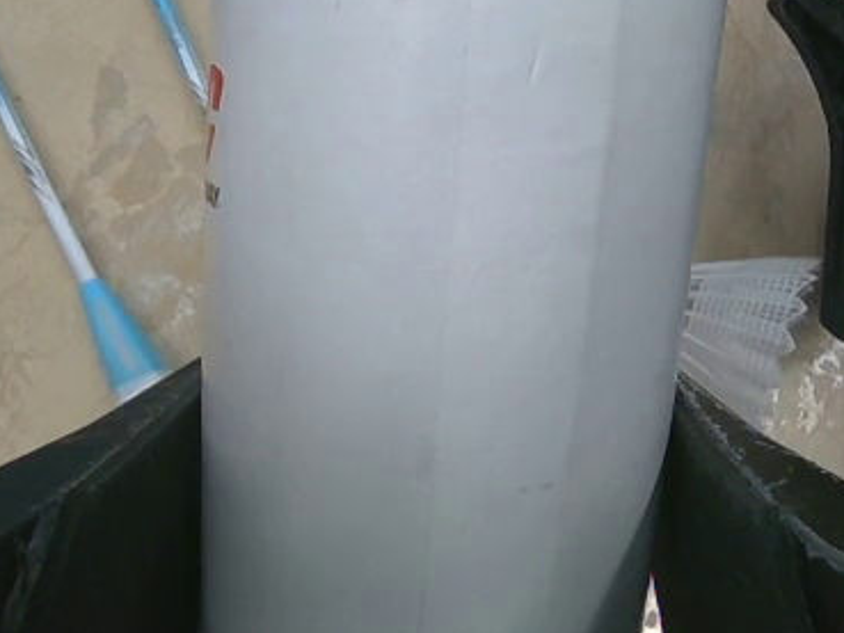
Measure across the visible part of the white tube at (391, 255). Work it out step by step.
Actual span ≈ 5.5 cm
Endpoints: (209, 252), (689, 262)
Apparent span = √((689 - 209)² + (262 - 252)²) = 480 px
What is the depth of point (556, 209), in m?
0.089
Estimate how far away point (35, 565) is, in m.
0.077
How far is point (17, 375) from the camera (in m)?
0.315
